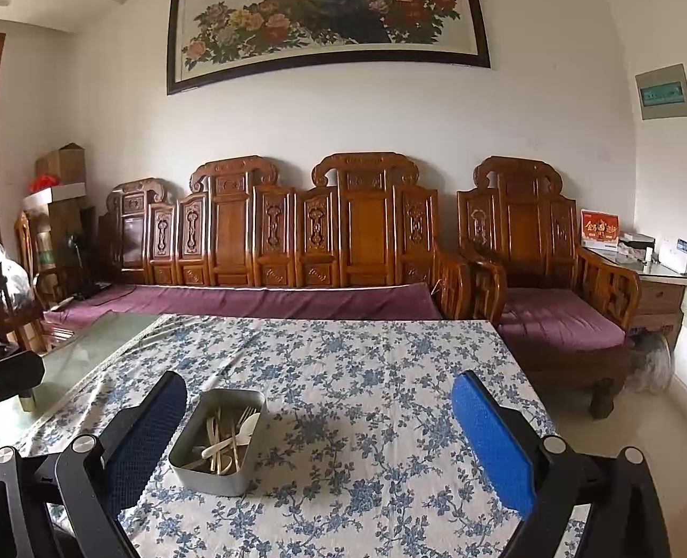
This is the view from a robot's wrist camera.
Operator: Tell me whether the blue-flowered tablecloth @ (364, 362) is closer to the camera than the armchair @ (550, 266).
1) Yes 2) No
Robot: 1) Yes
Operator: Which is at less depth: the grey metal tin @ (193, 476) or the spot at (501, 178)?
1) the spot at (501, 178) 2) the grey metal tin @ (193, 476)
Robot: 2) the grey metal tin @ (193, 476)
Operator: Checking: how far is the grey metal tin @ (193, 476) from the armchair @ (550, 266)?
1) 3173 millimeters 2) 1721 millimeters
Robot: 2) 1721 millimeters
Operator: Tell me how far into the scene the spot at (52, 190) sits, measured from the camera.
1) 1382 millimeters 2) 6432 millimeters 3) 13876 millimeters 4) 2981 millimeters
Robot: 1) 1382 millimeters
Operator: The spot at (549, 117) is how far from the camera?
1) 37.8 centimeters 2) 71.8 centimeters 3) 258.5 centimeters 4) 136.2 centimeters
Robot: 4) 136.2 centimeters
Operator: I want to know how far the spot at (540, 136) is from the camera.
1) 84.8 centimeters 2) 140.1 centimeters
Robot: 2) 140.1 centimeters
